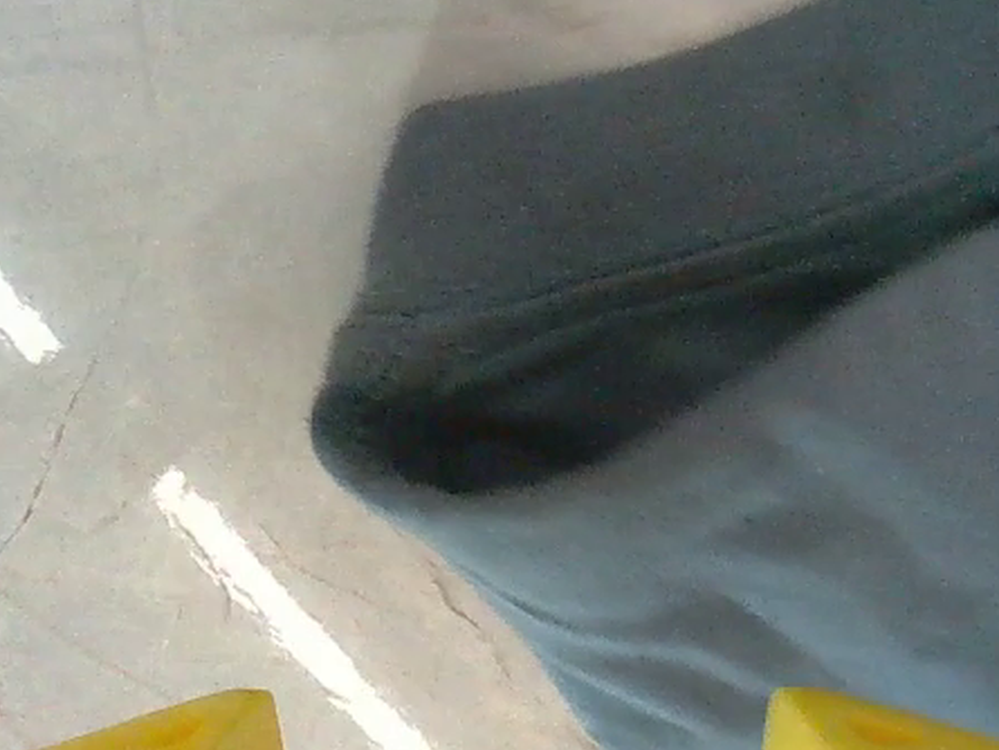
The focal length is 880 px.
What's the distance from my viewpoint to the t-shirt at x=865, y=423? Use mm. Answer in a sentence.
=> Its depth is about 124 millimetres.
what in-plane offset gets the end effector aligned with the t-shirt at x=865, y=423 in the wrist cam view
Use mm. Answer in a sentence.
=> The move is 49 millimetres right and 15 millimetres up.
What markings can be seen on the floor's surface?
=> It has thin, dark crack-like lines and bright white streaks of reflected light.
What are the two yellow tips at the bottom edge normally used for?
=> Gripping and picking up objects
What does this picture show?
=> A blurry close view of part of a person in a dark top and blue-grey clothing below it, over a pale, shiny floor, with two yellow gripper tips at the bottom edge.
